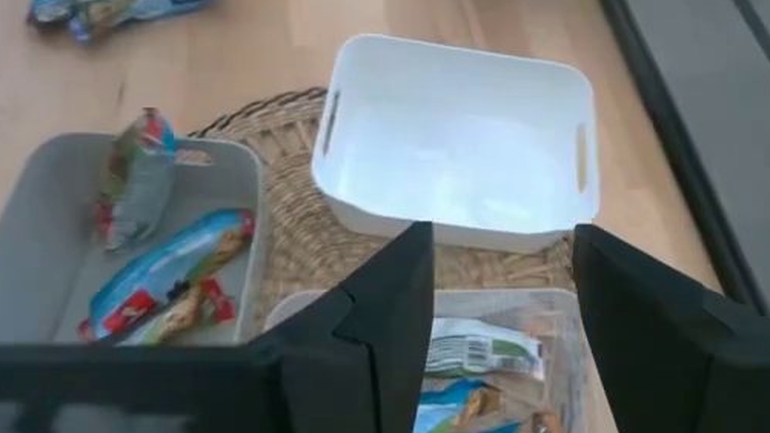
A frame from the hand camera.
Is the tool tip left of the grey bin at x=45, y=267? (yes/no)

No

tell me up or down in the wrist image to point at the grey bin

Down

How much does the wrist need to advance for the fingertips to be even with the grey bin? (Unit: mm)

Approx. 178 millimetres

